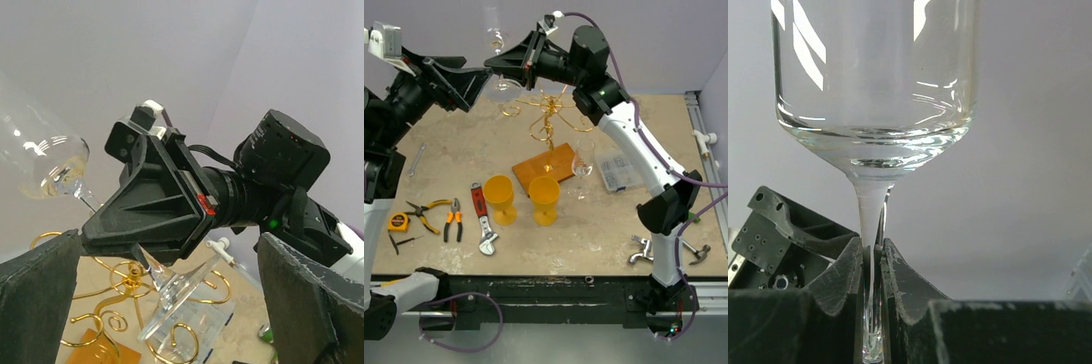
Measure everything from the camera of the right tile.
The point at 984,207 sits 0.71 m from the camera.
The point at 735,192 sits 0.69 m from the camera.
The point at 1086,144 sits 0.63 m from the camera.
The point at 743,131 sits 0.62 m from the camera.
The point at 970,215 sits 0.72 m from the camera.
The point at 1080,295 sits 0.76 m from the camera.
